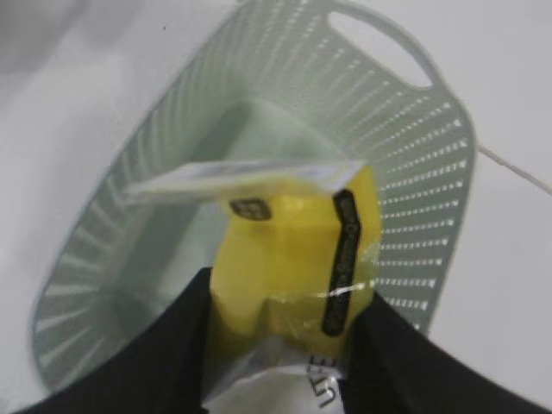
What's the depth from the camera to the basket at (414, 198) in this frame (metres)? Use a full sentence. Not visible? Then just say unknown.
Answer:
The camera sees the basket at (414, 198) at a depth of 0.254 m.
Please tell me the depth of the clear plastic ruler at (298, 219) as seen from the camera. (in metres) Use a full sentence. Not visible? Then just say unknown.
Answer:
unknown
